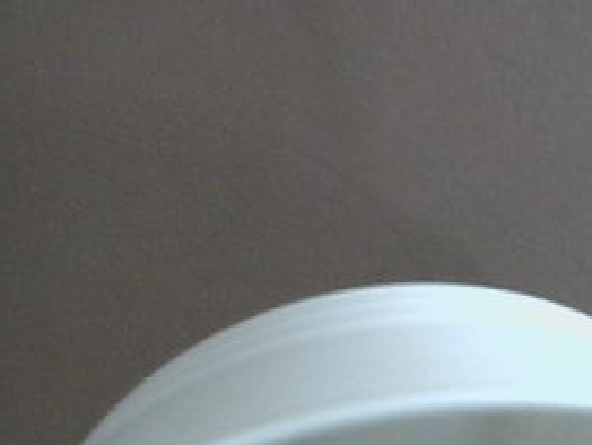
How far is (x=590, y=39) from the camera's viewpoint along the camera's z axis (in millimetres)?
169

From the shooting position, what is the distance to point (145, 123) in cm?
16.9

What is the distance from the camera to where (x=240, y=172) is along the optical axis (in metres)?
0.169

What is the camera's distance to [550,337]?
16.6cm

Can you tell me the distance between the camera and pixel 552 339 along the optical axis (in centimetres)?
16.6

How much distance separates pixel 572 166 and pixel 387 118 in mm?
31

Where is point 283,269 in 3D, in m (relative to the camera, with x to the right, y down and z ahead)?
(-0.002, 0.008, 0.169)

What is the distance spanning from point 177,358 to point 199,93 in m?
0.042

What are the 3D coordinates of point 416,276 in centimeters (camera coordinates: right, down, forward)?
(1.9, 0.9, 16.9)

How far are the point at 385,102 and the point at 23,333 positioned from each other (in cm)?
6.8

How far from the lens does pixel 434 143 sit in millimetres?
169

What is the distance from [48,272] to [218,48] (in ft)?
0.147

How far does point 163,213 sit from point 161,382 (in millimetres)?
27

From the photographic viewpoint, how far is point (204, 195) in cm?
16.9

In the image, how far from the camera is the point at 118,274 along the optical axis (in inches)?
6.64

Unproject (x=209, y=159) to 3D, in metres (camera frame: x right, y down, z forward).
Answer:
(-0.014, -0.010, 0.169)

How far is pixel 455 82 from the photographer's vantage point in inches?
6.66

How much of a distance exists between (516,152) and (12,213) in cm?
8.1
